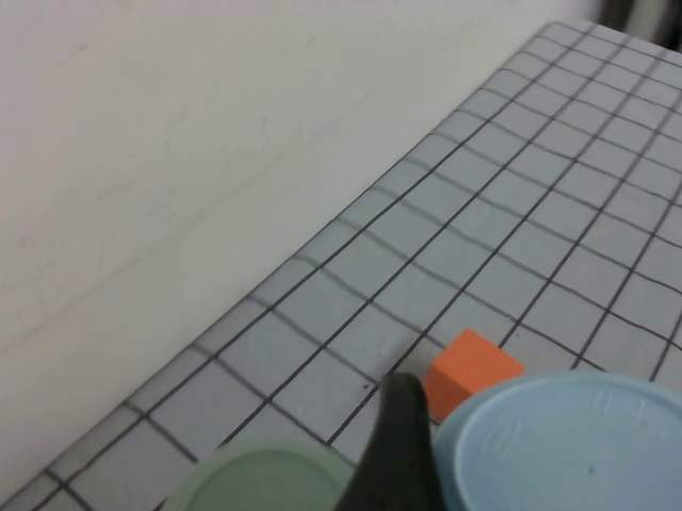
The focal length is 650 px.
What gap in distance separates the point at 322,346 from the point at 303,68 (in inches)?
7.17

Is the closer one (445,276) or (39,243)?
(39,243)

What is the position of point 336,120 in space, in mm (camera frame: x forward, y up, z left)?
(463, 101, 6)

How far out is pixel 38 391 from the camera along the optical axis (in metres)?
0.35

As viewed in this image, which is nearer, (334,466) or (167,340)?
(334,466)

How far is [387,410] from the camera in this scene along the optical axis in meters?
0.10

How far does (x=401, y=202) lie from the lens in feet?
1.84

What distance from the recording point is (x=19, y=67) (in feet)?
0.87

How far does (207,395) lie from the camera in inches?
16.26

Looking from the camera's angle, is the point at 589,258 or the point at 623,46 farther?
the point at 623,46

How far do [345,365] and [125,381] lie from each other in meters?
0.14

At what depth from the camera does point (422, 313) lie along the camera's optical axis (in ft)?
1.54

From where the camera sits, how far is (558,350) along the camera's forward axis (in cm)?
45.3

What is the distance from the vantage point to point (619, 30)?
0.91m

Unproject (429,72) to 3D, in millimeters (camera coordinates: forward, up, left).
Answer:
(551, 160, -73)

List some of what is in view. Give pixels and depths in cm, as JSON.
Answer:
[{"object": "pale green cup", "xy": [260, 484], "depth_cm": 20.0}]

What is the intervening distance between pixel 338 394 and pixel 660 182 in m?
0.39

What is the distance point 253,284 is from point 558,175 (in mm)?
318
